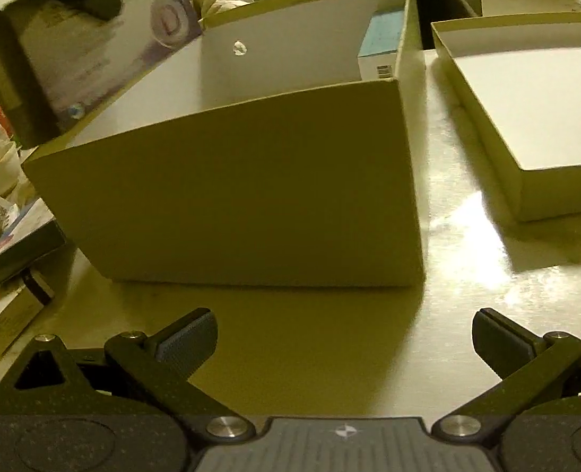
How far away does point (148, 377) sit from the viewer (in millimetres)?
75

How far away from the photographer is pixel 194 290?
25.5 centimetres

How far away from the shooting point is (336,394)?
17.6 centimetres

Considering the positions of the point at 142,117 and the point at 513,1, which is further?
the point at 513,1

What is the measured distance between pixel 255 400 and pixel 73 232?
0.573ft

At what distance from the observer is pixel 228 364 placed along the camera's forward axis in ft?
0.677

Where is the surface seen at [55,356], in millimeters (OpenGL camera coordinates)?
(-55, -28, -77)

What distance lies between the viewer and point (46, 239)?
0.931 ft

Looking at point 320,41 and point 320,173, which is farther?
point 320,41

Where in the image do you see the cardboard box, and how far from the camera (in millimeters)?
(257, 180), 175 millimeters

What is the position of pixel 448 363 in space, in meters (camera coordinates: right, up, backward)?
(0.071, -0.060, -0.166)

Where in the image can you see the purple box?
[92, 47]

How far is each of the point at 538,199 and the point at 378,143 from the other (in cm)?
11.9

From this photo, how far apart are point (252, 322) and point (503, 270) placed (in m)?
0.143

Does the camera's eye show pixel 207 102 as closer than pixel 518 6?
Yes

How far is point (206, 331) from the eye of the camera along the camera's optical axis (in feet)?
0.417

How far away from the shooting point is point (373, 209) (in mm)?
172

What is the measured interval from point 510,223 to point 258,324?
0.162 m

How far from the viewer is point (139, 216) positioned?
0.719 ft
